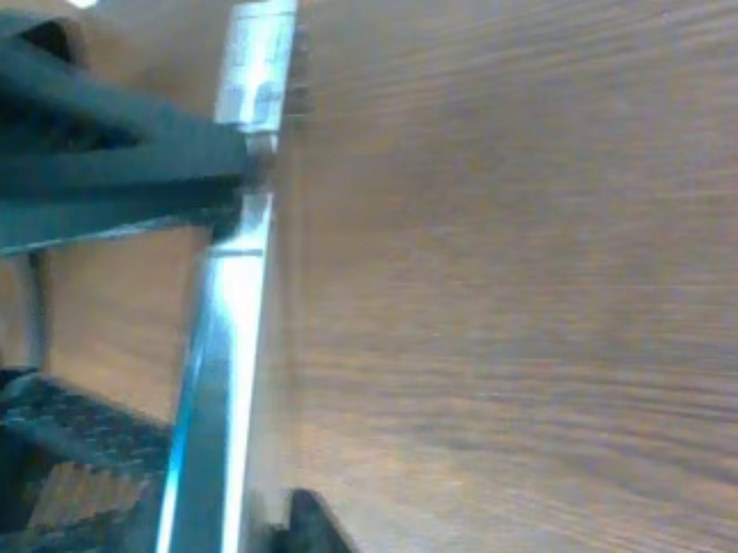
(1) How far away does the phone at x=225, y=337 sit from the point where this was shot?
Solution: 3.4 inches
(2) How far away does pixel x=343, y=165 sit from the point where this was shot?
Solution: 17.1 inches
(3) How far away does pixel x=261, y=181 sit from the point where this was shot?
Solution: 3.8 inches
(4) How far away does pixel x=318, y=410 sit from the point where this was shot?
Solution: 14.8 inches
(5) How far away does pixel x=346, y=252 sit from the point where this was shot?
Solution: 15.9 inches
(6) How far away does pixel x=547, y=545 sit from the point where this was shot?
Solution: 11.0 inches
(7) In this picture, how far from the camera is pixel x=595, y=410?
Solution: 11.3 inches
